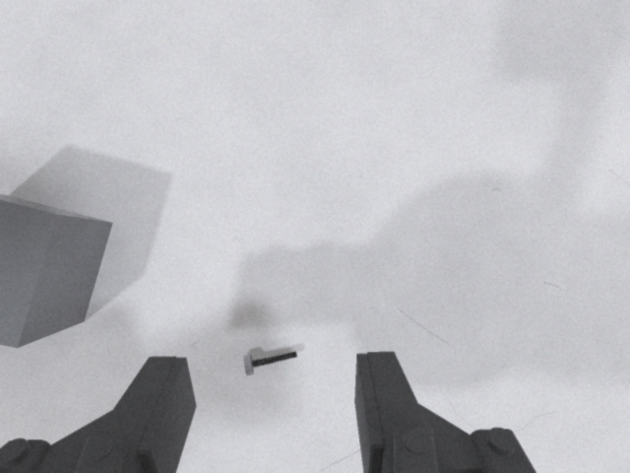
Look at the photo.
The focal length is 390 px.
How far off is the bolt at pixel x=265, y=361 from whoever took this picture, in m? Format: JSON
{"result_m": 0.143}
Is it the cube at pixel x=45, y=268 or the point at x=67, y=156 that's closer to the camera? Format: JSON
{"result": "cube at pixel x=45, y=268"}
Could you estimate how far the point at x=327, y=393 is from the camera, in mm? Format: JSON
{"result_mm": 149}
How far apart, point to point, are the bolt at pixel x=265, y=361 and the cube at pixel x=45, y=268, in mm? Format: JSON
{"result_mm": 75}
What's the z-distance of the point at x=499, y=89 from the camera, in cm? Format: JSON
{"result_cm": 16.0}
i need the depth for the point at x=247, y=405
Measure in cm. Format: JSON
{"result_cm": 14.6}
